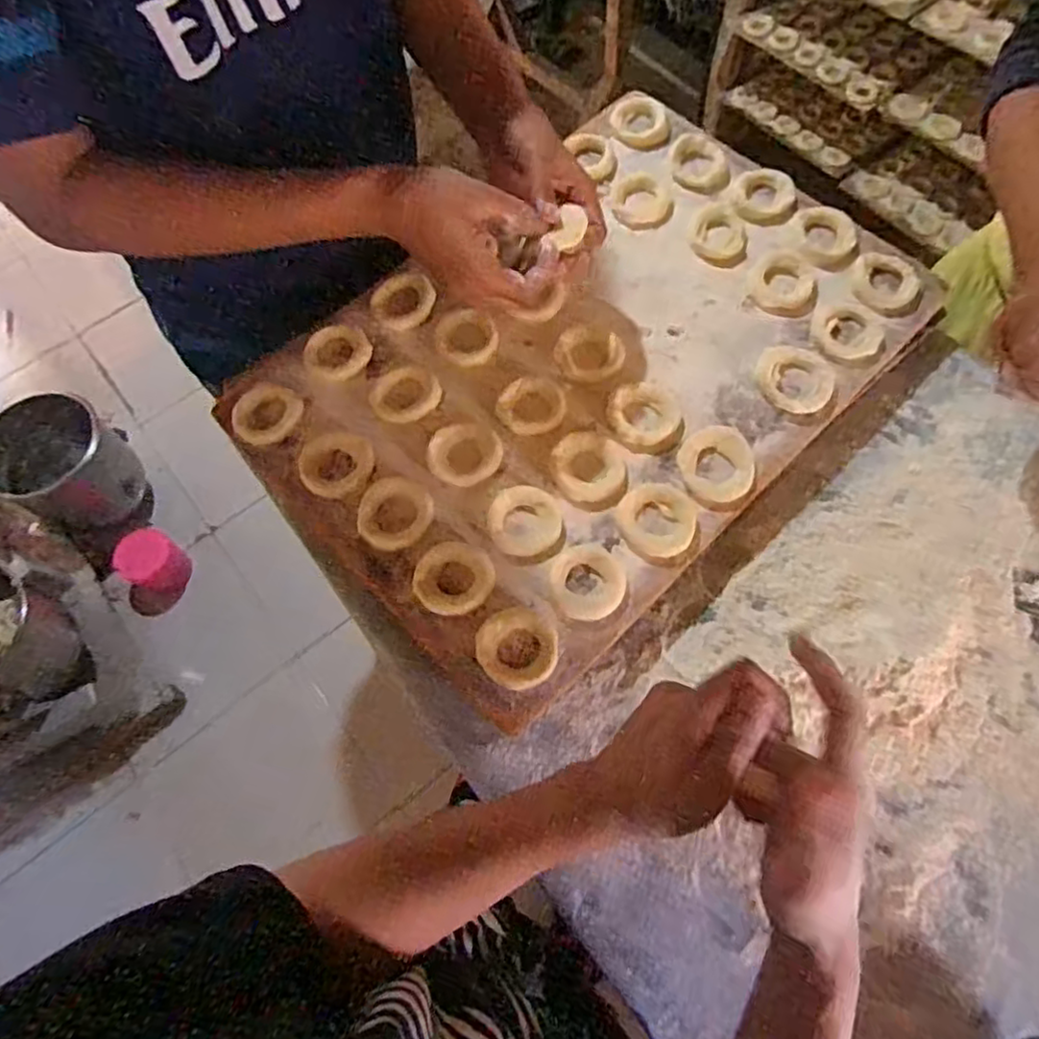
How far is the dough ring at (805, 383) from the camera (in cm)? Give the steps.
Edges: (756, 379), (836, 379)
Actual span: about 7.3 cm
Apparent span = 836 - 756 = 80 px
Focal length: about 680 px
Depth = focal length * actual span / apparent span = 680 * 7.3 / 80 = 62.0 cm
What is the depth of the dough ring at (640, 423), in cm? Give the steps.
Edges: (607, 418), (683, 418)
Actual span: about 6.8 cm
Apparent span = 683 - 607 = 76 px
Depth = focal length * actual span / apparent span = 680 * 6.8 / 76 = 60.8 cm
